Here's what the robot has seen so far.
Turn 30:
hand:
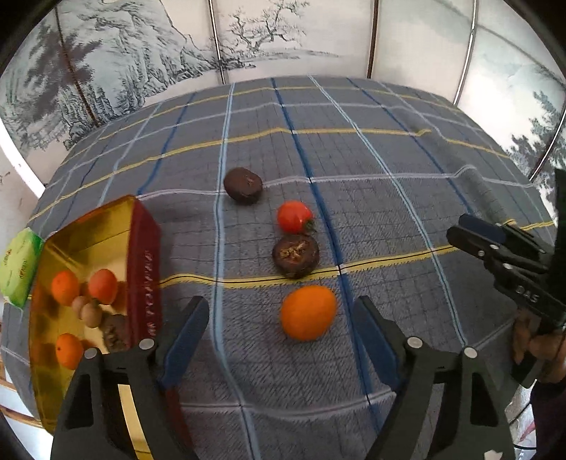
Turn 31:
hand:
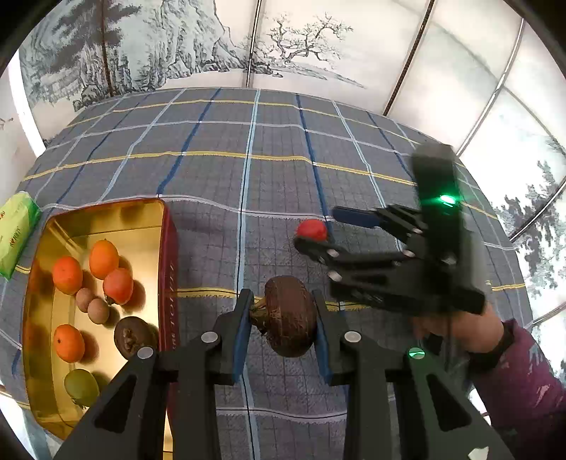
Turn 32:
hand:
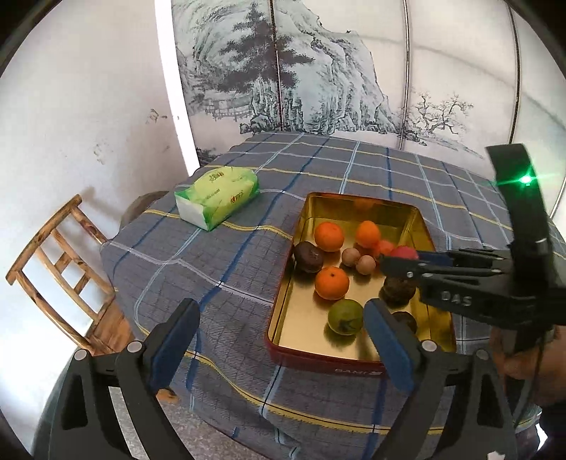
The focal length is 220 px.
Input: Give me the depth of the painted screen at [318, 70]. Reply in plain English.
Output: 62.3 cm.
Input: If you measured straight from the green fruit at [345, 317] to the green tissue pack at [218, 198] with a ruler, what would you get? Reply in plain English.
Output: 25.9 cm
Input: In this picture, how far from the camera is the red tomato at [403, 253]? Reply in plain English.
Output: 18.0 cm from the camera.
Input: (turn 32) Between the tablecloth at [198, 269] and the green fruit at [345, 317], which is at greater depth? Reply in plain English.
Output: The tablecloth lies farther out.
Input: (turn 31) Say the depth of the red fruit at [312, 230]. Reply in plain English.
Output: I'd estimate 22.3 cm.
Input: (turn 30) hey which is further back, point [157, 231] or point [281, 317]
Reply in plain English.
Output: The more distant is point [157, 231].
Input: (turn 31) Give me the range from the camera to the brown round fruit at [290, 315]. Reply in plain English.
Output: The depth is 9.3 cm.
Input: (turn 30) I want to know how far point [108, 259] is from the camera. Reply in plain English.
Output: 19.1 cm from the camera.
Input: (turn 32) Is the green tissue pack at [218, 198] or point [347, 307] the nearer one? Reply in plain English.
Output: Point [347, 307] sits closer.
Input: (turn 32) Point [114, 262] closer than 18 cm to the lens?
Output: Nope.
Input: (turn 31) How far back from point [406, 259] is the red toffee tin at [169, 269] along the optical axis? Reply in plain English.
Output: 2.2 cm.
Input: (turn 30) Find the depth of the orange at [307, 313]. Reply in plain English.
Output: Approximately 13.0 cm.
